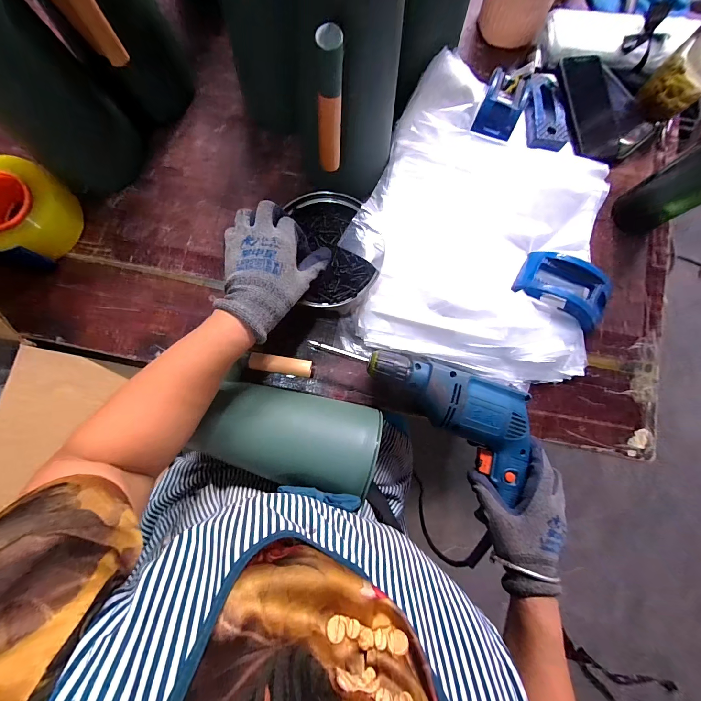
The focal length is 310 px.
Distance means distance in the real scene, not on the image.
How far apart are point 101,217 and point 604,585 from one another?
1810mm

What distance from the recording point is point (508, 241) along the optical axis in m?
0.46

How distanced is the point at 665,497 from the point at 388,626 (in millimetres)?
1438

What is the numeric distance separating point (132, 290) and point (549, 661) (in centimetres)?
65.6

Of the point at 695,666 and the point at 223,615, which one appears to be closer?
the point at 223,615

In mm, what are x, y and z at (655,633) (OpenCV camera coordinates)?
(1075, 998, 1082)

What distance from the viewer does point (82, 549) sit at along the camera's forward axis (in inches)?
6.69

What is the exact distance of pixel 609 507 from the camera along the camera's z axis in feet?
3.71

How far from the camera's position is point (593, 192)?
1.428ft

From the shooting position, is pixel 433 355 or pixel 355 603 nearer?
pixel 355 603

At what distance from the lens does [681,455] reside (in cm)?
103.9

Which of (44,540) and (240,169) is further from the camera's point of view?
(240,169)

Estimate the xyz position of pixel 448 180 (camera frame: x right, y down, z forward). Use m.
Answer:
(0.145, -0.251, 0.454)

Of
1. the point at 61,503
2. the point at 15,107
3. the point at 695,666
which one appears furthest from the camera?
the point at 695,666

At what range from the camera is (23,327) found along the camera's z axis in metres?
0.42

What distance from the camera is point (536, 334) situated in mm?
423

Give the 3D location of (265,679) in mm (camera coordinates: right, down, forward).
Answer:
(-39, 149, 139)

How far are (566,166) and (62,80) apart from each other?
63.1 cm

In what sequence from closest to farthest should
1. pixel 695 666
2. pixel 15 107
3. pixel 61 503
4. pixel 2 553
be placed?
pixel 2 553
pixel 61 503
pixel 15 107
pixel 695 666

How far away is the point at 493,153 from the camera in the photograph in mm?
439

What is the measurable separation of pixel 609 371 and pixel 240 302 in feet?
1.69

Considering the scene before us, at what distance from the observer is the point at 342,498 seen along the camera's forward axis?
320 millimetres

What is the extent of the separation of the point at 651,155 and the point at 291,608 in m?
0.79
